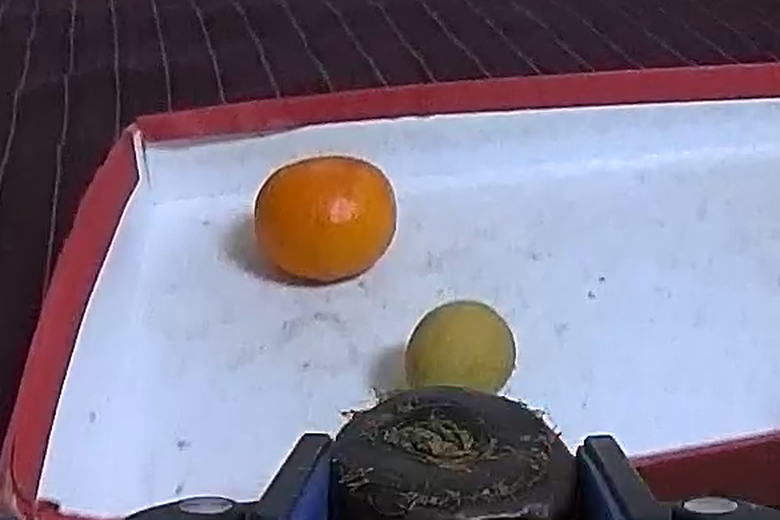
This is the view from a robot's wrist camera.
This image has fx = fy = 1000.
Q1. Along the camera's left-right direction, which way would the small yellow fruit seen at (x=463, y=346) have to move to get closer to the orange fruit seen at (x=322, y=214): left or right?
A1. left

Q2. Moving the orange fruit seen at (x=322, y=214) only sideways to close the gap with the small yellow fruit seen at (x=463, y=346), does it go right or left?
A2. right

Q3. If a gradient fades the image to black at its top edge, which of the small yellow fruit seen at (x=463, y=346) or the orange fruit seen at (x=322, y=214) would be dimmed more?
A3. the orange fruit

